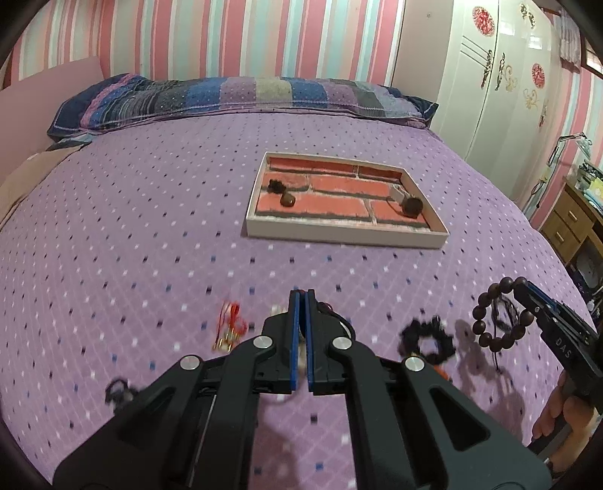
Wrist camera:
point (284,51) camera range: 47.2 inches
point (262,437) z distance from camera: 5.8 inches
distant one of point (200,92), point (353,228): point (200,92)
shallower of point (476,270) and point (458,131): point (476,270)
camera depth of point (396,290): 11.4 inches
